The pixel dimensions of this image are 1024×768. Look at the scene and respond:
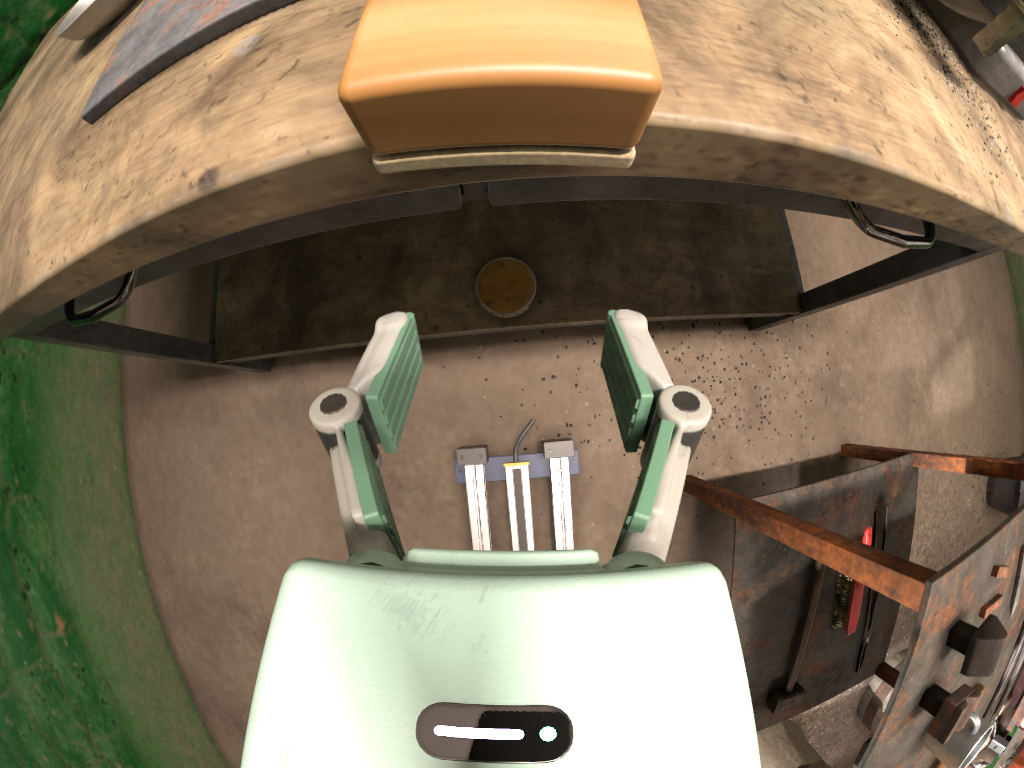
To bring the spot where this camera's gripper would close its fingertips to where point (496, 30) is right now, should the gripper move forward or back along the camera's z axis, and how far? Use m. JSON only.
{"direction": "back", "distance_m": 0.073}

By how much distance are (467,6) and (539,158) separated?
0.146 feet

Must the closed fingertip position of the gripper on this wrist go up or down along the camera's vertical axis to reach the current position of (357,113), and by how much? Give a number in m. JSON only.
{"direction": "up", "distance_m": 0.049}

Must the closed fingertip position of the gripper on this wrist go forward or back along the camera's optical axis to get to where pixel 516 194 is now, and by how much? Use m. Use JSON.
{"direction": "forward", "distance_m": 0.112}

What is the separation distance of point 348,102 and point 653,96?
64mm

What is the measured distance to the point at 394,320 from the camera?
0.130m

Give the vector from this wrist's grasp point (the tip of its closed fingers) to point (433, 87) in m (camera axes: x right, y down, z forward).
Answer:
(-0.015, -0.050, -0.070)

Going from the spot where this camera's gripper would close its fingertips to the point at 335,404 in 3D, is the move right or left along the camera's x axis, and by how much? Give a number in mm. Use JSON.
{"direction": "left", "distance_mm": 46}

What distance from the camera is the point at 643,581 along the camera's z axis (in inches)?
2.04

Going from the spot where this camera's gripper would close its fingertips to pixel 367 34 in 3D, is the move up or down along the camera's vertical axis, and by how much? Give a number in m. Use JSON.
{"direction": "up", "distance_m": 0.070}

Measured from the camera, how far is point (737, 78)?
0.326 feet

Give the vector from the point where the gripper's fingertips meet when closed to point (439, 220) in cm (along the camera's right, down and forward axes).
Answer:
(-14.3, -31.3, 61.3)

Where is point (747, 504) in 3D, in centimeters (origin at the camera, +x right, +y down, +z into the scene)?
(42.8, 21.9, 62.9)

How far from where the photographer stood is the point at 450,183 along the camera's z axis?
0.133 m

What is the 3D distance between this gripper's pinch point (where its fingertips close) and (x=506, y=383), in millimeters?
841

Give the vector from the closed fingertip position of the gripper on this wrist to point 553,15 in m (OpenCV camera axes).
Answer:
(0.010, -0.072, -0.073)

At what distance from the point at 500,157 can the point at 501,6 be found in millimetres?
40

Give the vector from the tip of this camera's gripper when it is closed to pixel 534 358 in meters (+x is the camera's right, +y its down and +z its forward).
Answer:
(0.055, -0.052, 0.843)

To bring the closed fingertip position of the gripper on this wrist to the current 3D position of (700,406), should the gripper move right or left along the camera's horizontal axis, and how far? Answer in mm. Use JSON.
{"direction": "right", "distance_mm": 49}

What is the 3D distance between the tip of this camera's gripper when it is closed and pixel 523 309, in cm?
59.2
